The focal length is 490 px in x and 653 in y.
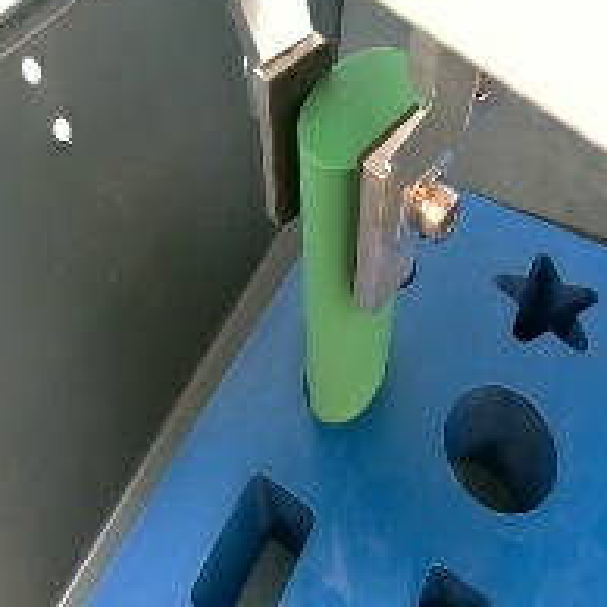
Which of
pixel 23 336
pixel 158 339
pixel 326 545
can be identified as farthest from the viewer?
pixel 158 339

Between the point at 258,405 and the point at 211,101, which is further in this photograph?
the point at 211,101

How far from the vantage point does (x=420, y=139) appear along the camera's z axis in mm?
111

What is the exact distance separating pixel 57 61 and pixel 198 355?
132mm

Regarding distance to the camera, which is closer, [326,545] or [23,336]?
[326,545]

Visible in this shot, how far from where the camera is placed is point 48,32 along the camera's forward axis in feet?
0.650

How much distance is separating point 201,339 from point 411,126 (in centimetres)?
19.7

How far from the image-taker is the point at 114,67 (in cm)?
22.3

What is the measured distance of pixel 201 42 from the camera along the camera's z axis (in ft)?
0.864

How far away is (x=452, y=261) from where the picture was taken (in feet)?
0.769

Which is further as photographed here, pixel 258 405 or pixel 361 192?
pixel 258 405

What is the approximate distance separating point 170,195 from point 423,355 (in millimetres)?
143

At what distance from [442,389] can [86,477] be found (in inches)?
6.51

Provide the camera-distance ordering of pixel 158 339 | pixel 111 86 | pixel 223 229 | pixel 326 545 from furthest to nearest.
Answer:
pixel 223 229
pixel 158 339
pixel 111 86
pixel 326 545

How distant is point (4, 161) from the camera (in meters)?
0.189

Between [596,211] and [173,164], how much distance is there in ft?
0.848

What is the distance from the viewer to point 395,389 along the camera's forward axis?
195 millimetres

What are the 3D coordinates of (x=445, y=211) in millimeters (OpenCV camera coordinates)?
(33, -16, 112)

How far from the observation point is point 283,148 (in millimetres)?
136

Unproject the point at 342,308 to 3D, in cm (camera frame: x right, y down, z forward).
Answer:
(1.2, 0.1, 14.7)

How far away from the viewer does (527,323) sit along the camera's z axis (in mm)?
251

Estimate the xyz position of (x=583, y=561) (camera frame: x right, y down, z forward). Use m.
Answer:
(0.096, 0.067, 0.162)

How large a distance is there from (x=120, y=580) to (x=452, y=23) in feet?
0.547
